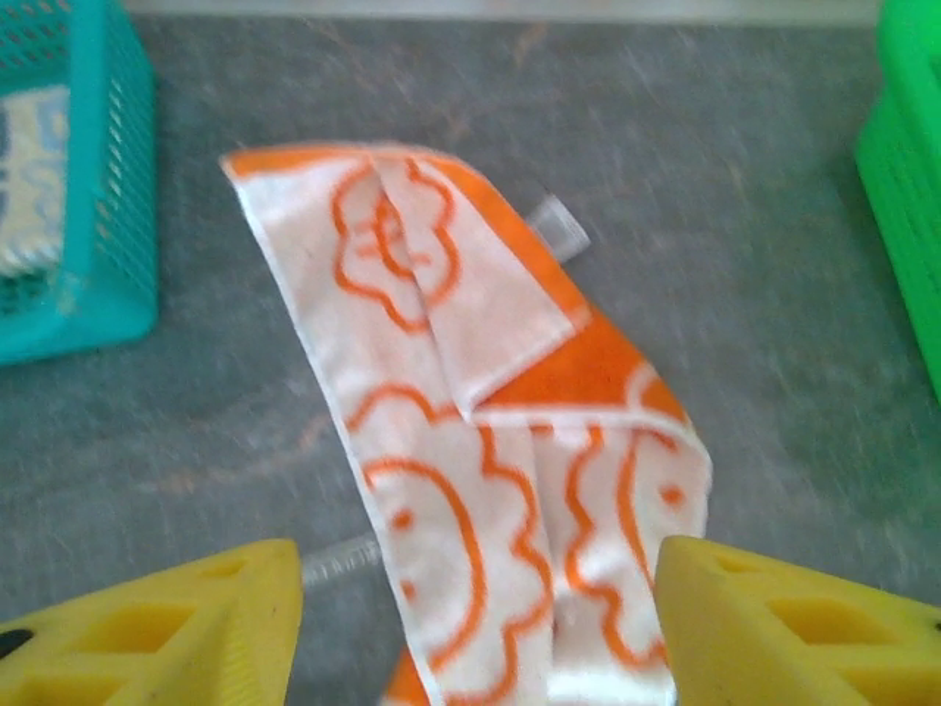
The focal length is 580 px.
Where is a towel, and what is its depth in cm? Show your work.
Position in the image: (527, 462)
Edges: (348, 459), (651, 368)
Apparent span = sqrt((651 - 348)^2 + (459 - 368)^2) = 316 px
True span ≈ 16.4 cm
Distance = focal length * true span / apparent span = 580 * 16.4 / 316 = 30.1 cm
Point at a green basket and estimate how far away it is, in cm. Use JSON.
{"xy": [63, 309], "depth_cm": 22.6}
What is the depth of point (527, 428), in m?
0.286
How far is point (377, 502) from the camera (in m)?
0.297
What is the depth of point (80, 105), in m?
0.250
